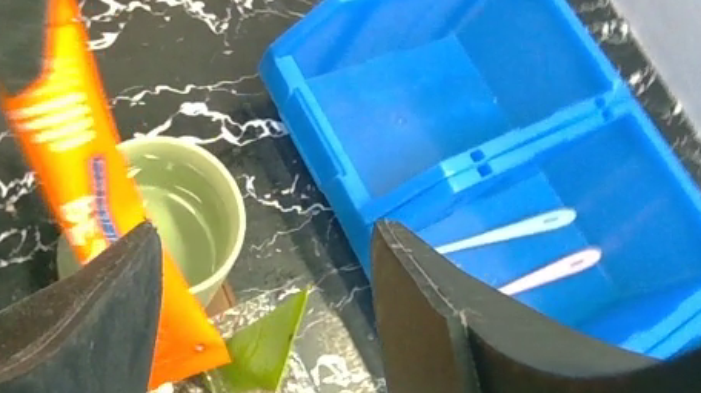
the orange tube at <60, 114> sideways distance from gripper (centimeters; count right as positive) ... -5
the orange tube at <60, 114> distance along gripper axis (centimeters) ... 4
